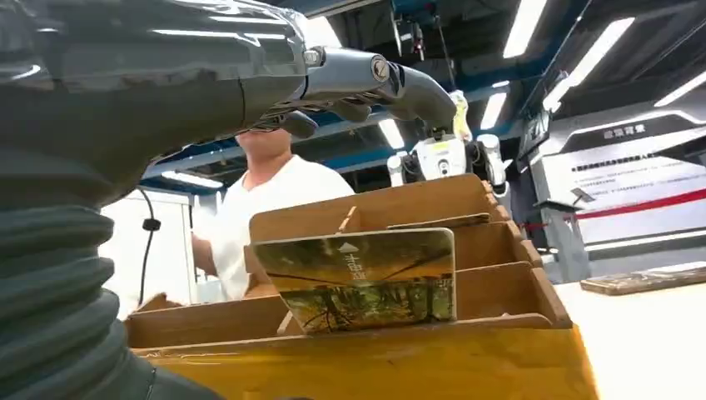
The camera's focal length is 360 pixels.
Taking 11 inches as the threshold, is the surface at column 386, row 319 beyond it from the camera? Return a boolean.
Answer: false
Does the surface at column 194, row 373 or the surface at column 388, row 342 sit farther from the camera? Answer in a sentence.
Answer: The farther one is the surface at column 194, row 373.
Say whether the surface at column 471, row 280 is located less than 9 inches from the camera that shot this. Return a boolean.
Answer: true
